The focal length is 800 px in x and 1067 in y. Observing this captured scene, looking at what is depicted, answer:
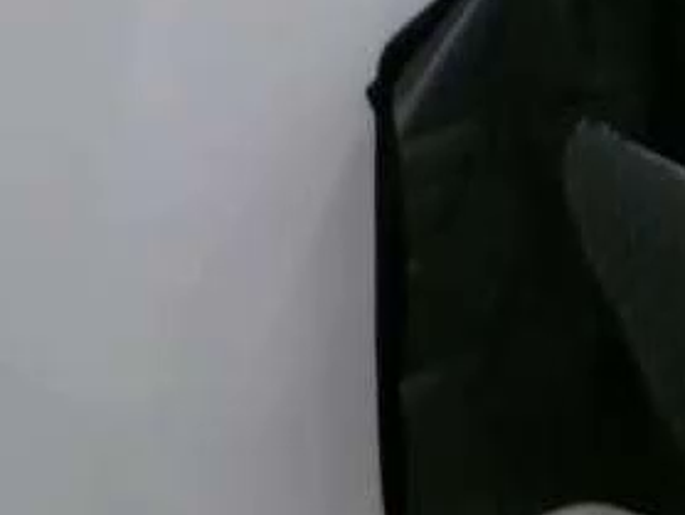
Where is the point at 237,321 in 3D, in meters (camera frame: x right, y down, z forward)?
(-0.075, 0.034, 0.567)

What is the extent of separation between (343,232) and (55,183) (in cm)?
20.0

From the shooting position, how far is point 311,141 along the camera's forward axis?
548 mm

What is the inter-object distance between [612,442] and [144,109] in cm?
37.4

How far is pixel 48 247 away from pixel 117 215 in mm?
51

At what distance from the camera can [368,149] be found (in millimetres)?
557

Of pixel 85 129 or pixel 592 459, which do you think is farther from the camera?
pixel 592 459

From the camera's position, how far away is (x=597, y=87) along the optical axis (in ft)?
1.788

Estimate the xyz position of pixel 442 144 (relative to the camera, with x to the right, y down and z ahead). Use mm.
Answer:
(59, -53, 513)

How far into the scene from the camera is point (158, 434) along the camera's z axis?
1.886 feet

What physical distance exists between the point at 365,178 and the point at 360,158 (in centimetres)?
1.1

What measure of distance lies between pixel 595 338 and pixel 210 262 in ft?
0.870

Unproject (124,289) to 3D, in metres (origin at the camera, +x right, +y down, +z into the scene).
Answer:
(-0.152, 0.018, 0.545)

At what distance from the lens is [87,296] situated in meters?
0.540

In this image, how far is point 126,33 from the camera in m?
0.505

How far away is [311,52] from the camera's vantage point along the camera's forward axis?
0.534 meters

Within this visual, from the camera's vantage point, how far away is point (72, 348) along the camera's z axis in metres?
0.547

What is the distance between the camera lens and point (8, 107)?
1.637ft

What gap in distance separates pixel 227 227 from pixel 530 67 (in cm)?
21.0
